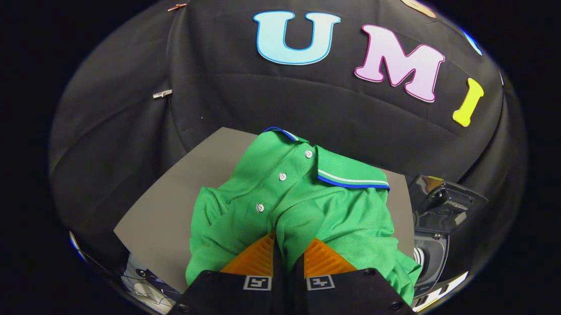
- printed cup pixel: No printed cup visible
- depth margin the point at (x=396, y=68) over the grey table seen at (x=164, y=213): 9.9 in
